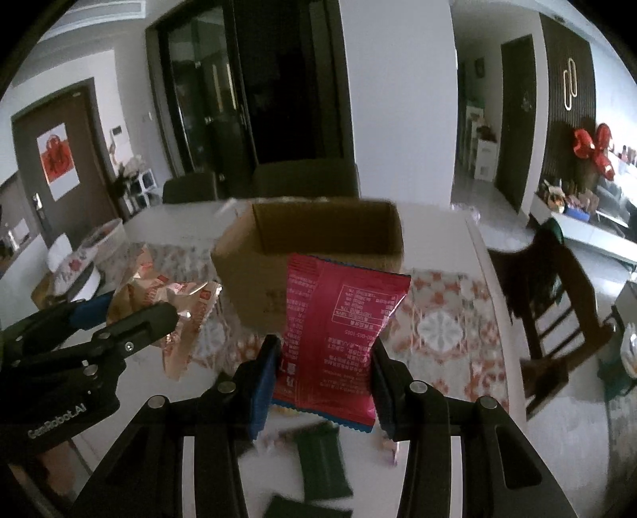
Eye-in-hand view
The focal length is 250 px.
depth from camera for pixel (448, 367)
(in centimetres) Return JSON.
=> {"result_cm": 28.8}
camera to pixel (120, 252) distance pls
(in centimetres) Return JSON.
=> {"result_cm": 67.2}
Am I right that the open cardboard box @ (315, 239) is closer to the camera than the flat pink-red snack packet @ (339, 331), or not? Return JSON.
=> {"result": false}
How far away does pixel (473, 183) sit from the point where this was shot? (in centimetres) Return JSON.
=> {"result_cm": 268.0}
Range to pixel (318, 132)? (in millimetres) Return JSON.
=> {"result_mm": 1404}
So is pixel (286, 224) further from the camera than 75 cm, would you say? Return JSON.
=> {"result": false}
